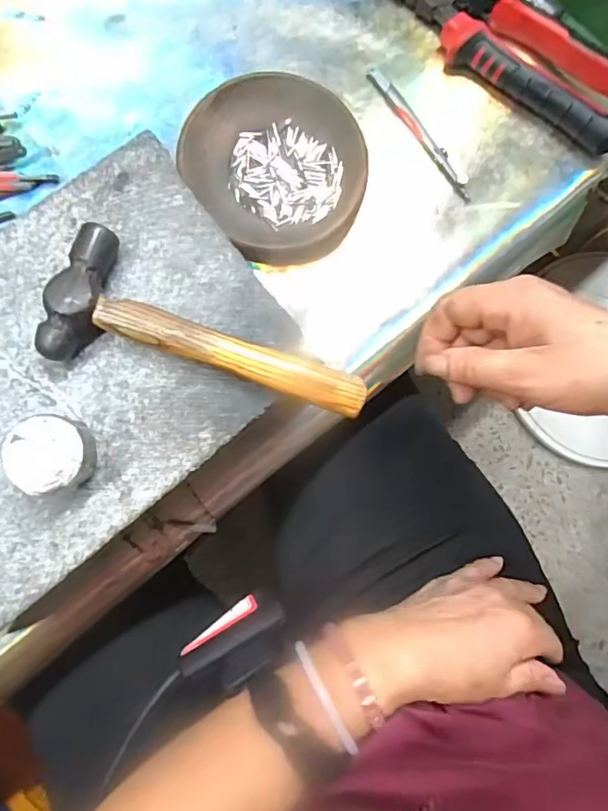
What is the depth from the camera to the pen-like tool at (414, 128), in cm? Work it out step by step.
Opposite edges: (369, 70), (470, 199)
Real span parallel to the image plane ≈ 10.7 cm
Span in pixels = √((470 - 369)² + (199 - 70)²) = 164 px
Focal length ≈ 520 px
Depth = focal length · real span / span in pixels = 520 · 10.7 / 164 = 33.9 cm
